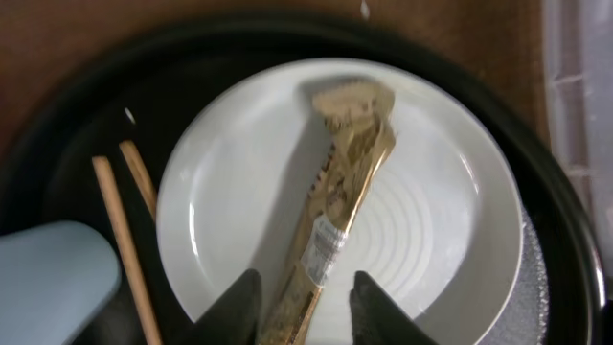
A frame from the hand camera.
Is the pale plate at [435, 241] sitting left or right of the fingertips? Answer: My answer: right.
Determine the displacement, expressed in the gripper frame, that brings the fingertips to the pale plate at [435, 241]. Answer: It's 0.074 metres right, 0.037 metres down and 0.071 metres forward in the gripper's frame.
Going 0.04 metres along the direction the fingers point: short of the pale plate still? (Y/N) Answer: Y
